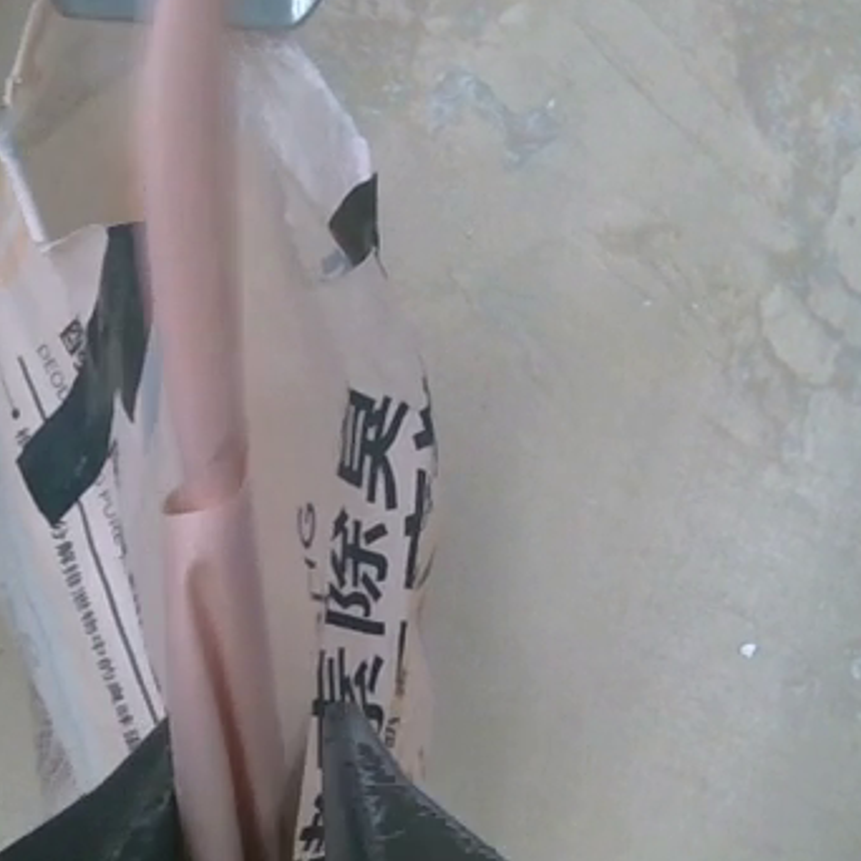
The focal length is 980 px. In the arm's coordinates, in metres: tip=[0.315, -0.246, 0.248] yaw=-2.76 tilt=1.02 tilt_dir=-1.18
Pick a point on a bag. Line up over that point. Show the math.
Bag: at (56, 416)
Where the gripper would land: (304, 740)
Error right in the image ≈ -0.047 m
Error up in the image ≈ 0.065 m
Image right, in the arm's axes = (cos(yaw), sin(yaw)) = (cos(-2.76), sin(-2.76)) = (-0.928, -0.372)
Image up, in the arm's axes = (-sin(yaw), cos(yaw)) = (0.372, -0.928)
Move = error right × image right + error up × image up = -0.047 × (-0.928, -0.372) + 0.065 × (0.372, -0.928) = (0.068, -0.043) m
Target = tip + move = (0.315, -0.246) + (0.068, -0.043) = (0.383, -0.289) m
Distance to move = √(0.068² + (-0.043)²) = 0.080 m
Already lined up (within 0.02 m)? 0.080 ≥ 0.02, so no
